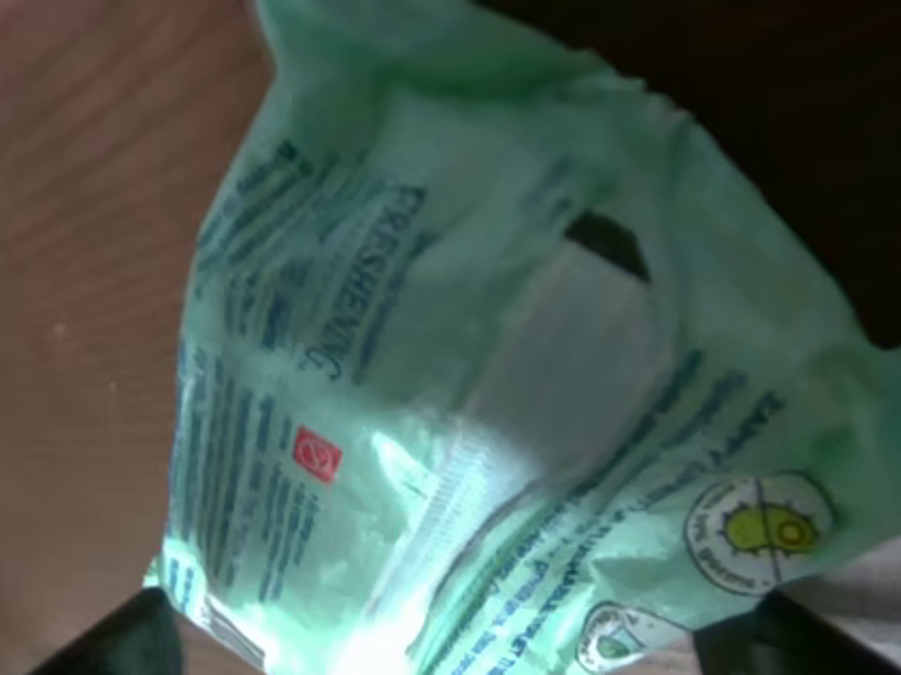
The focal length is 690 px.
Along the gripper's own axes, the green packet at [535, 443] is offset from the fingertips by 1.1 centimeters right, 3.7 centimeters up and 1.3 centimeters back.
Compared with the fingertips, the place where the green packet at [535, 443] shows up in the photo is higher.
